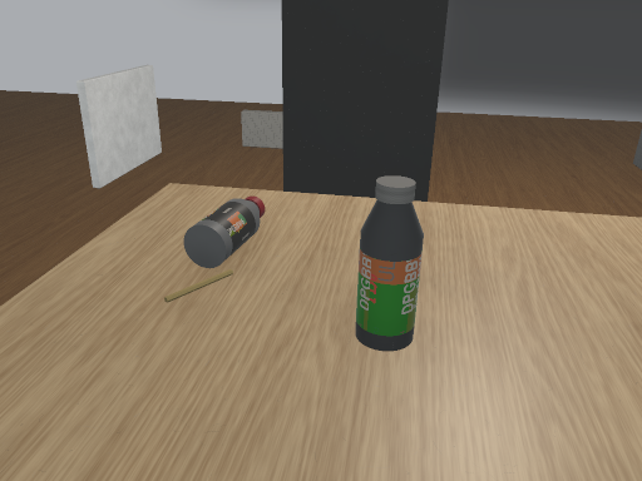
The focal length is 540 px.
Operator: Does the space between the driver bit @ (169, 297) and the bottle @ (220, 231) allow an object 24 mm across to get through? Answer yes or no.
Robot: no
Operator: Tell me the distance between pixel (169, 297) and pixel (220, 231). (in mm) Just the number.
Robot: 89
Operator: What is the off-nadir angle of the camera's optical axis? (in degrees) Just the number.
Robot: 66
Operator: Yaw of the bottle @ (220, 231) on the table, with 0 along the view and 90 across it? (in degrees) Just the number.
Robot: 17
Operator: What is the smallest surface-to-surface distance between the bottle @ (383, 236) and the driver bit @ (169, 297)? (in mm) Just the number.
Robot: 155
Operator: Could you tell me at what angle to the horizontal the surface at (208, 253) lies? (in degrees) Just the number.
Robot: 90
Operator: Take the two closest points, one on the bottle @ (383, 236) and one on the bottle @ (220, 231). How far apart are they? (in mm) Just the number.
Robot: 165
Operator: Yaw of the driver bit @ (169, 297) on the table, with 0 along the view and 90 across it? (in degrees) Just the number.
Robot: 41
